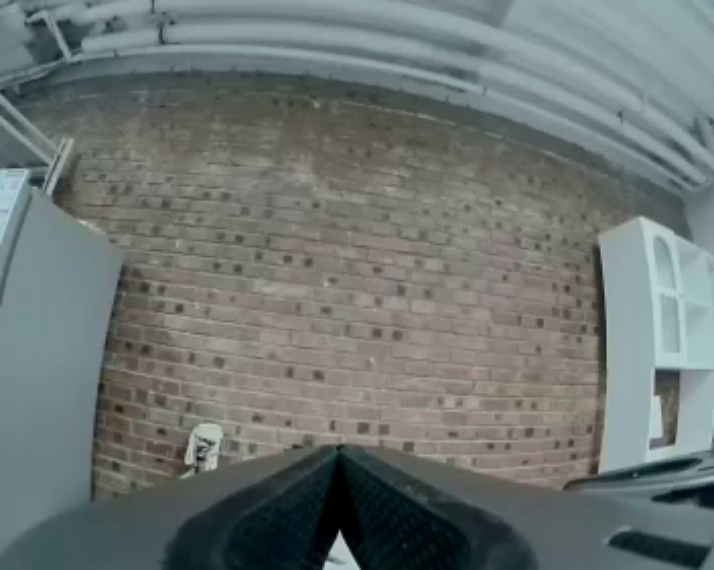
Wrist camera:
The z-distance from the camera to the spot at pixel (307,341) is 104.8 cm.
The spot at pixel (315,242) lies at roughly 114.0 cm from the camera.
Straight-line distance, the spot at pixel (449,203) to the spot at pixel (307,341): 82.4 cm.
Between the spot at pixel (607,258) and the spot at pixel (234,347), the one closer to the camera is the spot at pixel (234,347).
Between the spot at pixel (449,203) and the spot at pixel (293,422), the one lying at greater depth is the spot at pixel (449,203).
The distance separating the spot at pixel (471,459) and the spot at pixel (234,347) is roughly 98.0 cm.
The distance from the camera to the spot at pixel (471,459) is 104.0 cm.
